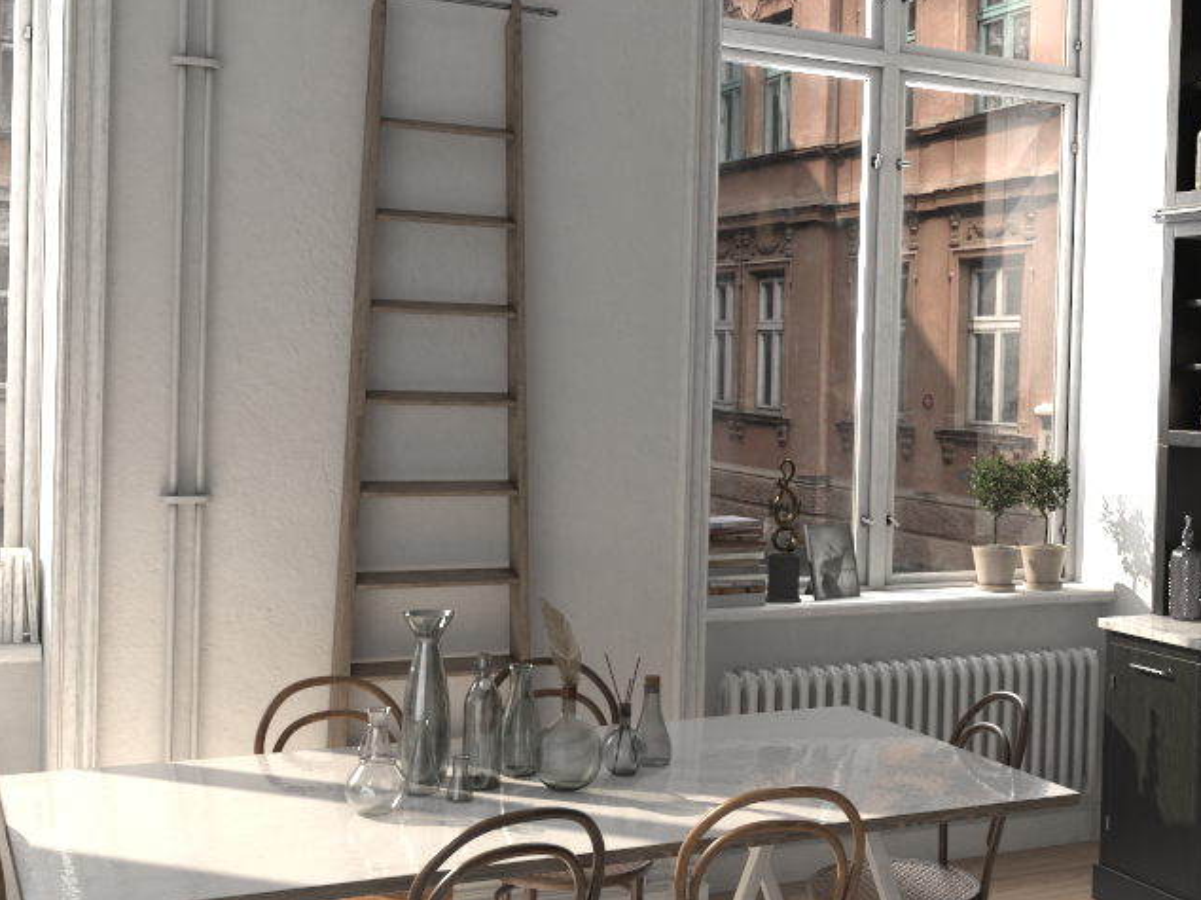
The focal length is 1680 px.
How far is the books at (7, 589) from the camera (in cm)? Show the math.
Endpoints: (6, 547), (4, 644)
Physical span ≈ 26.8 cm
Apparent span = sqrt((6 - 4)^2 + (644 - 547)^2) = 97 px
Distance = focal length * physical span / apparent span = 1680 * 26.8 / 97 = 464.2 cm
